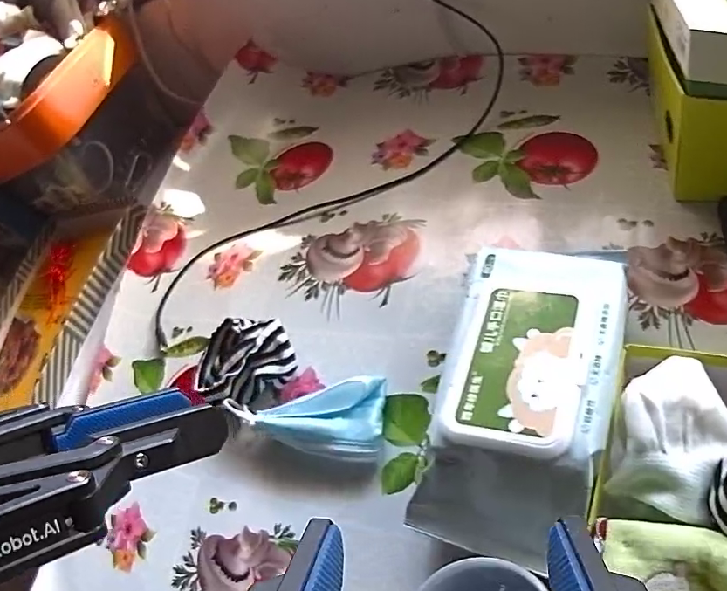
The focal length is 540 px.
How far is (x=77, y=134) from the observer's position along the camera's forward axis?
55.9 cm

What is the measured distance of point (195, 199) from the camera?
0.532m

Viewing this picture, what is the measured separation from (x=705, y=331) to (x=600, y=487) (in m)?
0.132

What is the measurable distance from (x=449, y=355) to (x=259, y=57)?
1.523ft

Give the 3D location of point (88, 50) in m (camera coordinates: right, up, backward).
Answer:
(-0.323, 0.294, -0.519)

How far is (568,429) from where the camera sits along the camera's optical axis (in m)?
0.223

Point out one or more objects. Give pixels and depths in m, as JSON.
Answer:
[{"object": "mask", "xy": [324, 419], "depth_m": 0.325}, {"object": "striped sock", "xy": [251, 359], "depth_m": 0.363}, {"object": "orange bin", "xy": [50, 106], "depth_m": 0.494}]

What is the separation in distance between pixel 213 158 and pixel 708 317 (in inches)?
18.89

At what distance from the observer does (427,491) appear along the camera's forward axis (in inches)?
10.22

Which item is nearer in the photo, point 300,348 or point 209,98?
point 300,348

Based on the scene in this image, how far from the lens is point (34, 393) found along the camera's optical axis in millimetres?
476

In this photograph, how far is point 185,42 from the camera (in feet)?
1.944

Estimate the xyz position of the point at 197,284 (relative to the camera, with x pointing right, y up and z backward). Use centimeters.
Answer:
(-15.6, 1.4, -49.0)

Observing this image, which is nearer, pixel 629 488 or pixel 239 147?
pixel 629 488

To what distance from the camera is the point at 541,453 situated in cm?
22.2

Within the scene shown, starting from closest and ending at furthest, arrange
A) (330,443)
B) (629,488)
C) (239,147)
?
(629,488) → (330,443) → (239,147)

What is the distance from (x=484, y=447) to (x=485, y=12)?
0.424m

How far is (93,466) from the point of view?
5.58 inches
